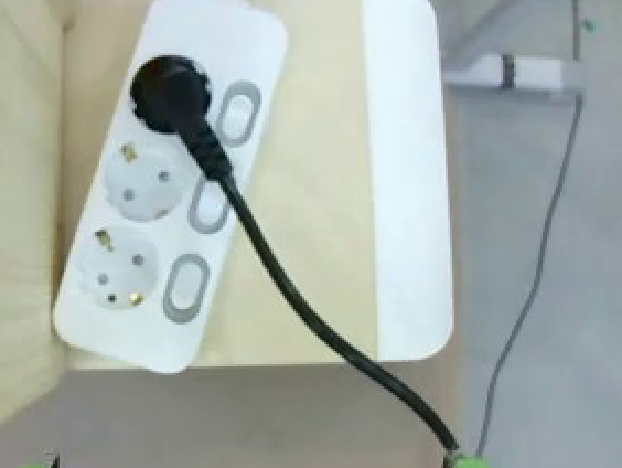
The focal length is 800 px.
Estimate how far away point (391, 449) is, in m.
0.457
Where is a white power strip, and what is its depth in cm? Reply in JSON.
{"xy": [157, 226], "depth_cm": 36.5}
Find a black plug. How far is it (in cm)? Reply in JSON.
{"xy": [168, 87], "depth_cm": 34.6}
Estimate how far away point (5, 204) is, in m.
0.287
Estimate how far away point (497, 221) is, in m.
1.409
